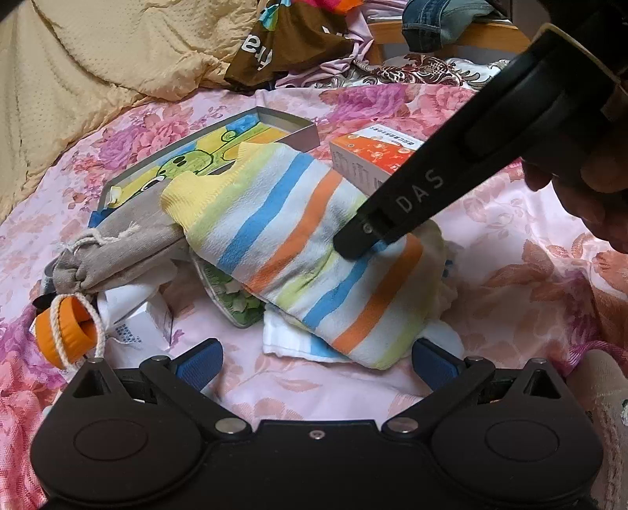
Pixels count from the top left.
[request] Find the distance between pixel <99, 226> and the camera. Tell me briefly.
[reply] About 18.8 centimeters.
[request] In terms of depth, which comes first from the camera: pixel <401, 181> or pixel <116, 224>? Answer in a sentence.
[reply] Pixel <401, 181> is nearer.
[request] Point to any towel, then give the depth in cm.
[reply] <298, 251>, 15.6 centimeters
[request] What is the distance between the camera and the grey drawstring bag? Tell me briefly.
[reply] Approximately 17.0 centimeters.
